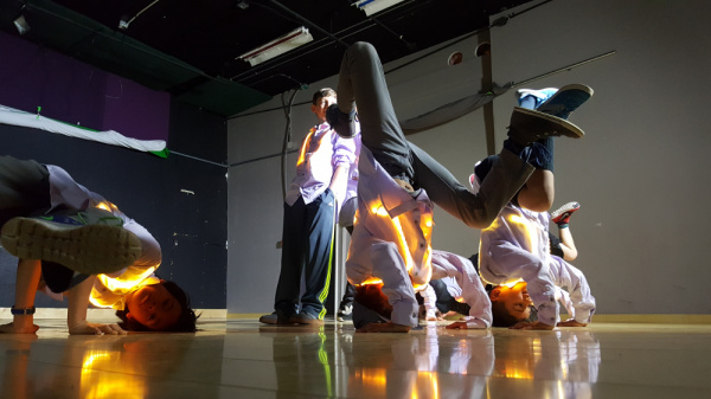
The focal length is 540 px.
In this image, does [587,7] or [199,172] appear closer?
[587,7]

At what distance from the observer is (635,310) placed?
4129mm

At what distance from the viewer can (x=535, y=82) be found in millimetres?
4906

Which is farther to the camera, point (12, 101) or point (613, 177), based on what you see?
point (12, 101)

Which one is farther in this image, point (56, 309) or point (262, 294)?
point (262, 294)

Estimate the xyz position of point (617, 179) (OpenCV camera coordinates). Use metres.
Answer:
(2.15, -0.17, 4.40)

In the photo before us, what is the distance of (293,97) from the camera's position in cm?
707

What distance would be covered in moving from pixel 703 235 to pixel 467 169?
205 centimetres

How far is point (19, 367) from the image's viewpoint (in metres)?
0.70

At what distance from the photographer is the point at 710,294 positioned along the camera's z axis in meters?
3.84

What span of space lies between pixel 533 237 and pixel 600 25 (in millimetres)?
2842

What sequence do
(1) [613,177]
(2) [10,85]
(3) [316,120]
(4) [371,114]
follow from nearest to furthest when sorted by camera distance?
(4) [371,114] < (1) [613,177] < (2) [10,85] < (3) [316,120]

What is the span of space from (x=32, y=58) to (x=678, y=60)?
6074 mm

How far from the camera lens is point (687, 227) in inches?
158

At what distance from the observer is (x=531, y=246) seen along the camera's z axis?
2705 millimetres

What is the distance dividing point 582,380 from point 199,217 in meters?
6.99

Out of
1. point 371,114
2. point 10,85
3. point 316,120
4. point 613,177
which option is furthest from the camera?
point 316,120

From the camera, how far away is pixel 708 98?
4.10m

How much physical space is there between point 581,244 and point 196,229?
15.5 feet

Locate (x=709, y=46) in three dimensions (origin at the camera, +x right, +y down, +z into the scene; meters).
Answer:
(2.74, -1.18, 4.15)

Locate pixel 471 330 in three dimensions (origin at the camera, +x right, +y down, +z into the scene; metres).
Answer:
(0.48, 0.55, 2.22)

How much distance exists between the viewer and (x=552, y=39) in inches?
192

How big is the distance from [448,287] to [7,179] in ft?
9.67
